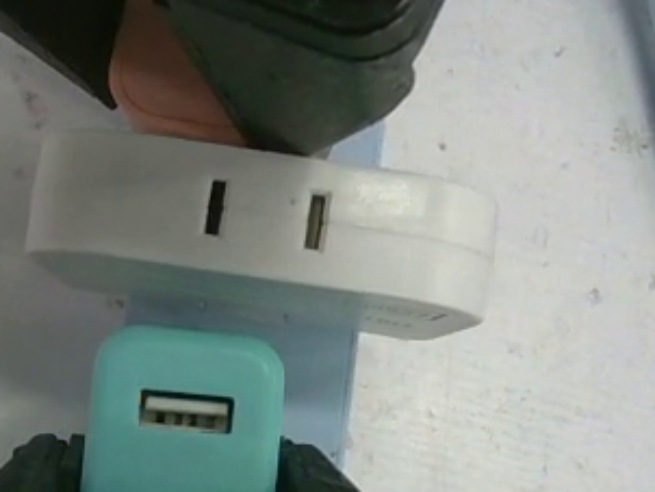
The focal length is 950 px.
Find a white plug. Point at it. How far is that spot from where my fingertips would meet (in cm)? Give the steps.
Where the fingertips would meet: pixel (171, 458), depth: about 14.9 cm
White plug: pixel (270, 235), depth: about 12.4 cm
Forward = object depth - fingertip depth = 12.4 - 14.9 = -2.5 cm
Right of the fingertips: about 1.4 cm
Down from the fingertips: about -3.2 cm
Distance = sqrt(forward^2 + right^2 + down^2) = sqrt((-2.5)^2 + 1.4^2 + (-3.2)^2) = 4.3 cm
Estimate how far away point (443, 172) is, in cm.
23.0
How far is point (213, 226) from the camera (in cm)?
12.4
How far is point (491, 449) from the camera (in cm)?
22.6
